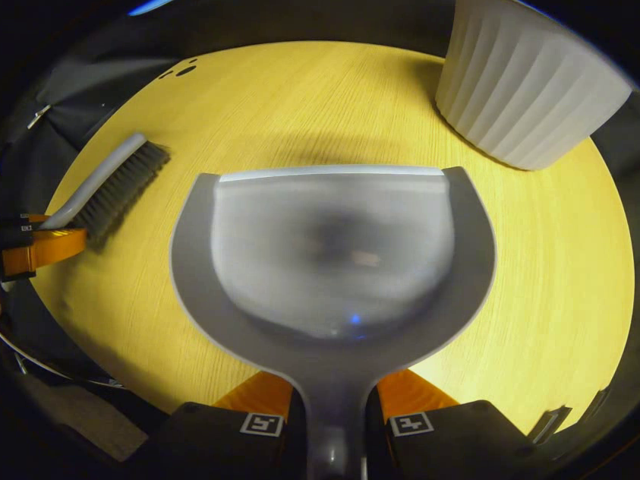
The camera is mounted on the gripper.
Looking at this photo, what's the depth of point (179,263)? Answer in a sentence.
It's about 12.3cm away.

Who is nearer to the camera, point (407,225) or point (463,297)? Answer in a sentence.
Point (463,297) is nearer the lens.

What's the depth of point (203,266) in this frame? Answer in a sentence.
That's 14.3cm.

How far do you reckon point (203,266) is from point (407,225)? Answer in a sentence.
I get 13.8cm.

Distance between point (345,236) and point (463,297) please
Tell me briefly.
Straight line: 8.6cm.

